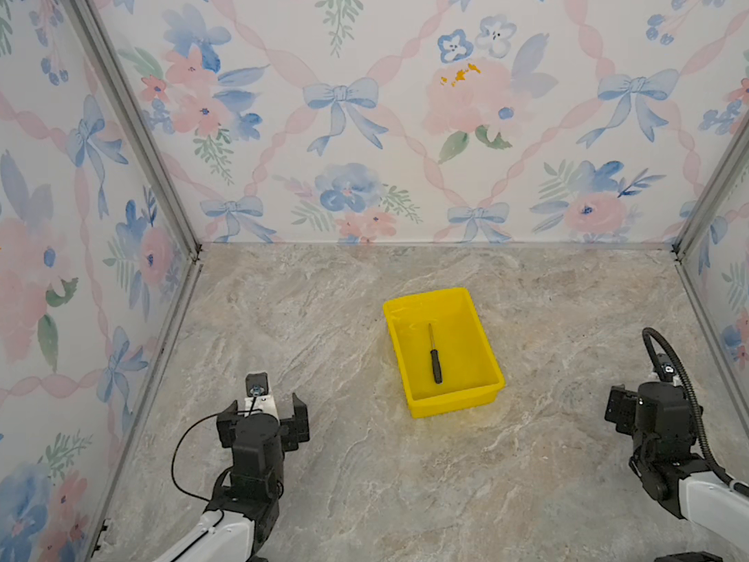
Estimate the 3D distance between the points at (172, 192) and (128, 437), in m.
0.519
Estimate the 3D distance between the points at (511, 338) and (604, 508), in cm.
35.9
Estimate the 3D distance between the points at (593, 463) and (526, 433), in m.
0.122
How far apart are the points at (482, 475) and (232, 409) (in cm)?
43.4
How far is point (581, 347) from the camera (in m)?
1.050
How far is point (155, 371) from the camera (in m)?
1.072
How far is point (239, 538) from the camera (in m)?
0.593
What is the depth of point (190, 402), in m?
0.975
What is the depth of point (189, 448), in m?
0.917
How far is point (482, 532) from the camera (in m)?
0.830
